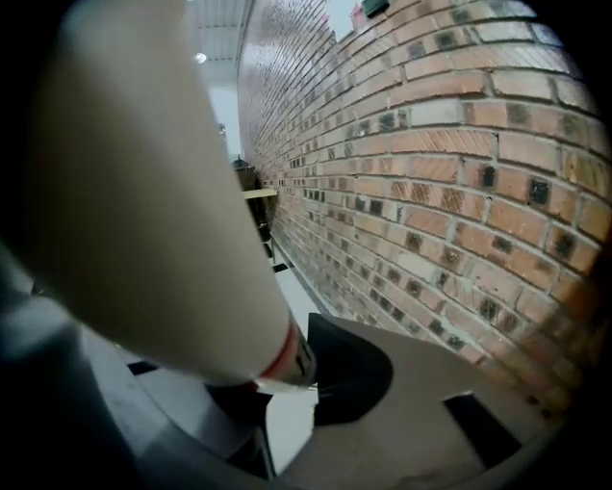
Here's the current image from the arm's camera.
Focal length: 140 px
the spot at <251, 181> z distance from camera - 180 centimeters
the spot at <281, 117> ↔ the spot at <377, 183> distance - 91 centimeters
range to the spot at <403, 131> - 25 centimeters
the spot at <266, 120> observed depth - 112 centimeters
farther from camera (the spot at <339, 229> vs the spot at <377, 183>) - The spot at <339, 229>
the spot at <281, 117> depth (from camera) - 80 centimeters
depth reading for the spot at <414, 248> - 31 centimeters
